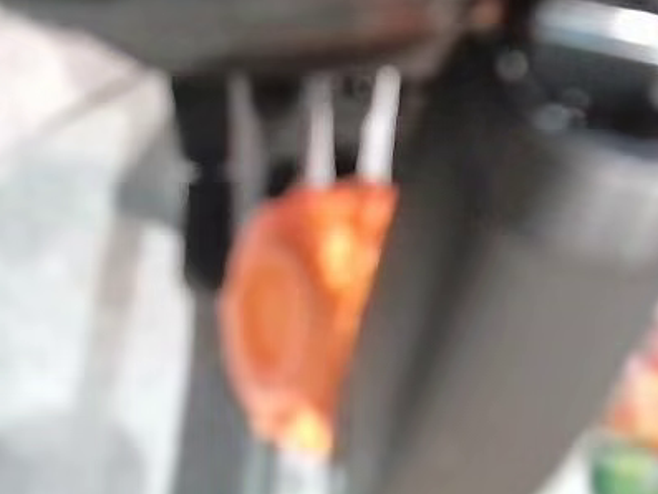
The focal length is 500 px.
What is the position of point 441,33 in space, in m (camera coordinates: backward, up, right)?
(-0.062, 0.026, 0.014)

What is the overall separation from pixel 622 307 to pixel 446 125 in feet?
0.087

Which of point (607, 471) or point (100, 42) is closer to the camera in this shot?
point (100, 42)

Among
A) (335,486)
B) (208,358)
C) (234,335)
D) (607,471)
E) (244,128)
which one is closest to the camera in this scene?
(335,486)

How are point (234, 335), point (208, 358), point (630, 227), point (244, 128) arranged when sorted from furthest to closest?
point (208, 358), point (234, 335), point (244, 128), point (630, 227)

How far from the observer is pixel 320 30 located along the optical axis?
58 mm

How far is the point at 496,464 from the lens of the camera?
2.74 inches

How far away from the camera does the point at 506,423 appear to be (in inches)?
2.53

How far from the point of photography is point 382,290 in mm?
69

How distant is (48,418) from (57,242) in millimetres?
162

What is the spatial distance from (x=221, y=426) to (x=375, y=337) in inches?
7.78

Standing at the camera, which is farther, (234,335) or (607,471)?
(607,471)

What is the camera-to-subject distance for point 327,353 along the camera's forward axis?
0.419 feet

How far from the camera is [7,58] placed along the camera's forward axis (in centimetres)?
45.6

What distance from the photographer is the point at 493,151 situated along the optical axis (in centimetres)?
5.0

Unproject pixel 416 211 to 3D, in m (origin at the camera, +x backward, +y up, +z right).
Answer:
(-0.061, 0.004, 0.011)

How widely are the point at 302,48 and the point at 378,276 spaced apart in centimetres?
3.2

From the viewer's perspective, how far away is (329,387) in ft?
0.418

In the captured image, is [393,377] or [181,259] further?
[181,259]

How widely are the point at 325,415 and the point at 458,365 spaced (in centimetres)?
7.6

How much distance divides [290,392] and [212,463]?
12.9 centimetres

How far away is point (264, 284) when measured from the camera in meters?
0.144

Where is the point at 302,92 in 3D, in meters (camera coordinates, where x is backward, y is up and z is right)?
(-0.132, 0.041, -0.007)
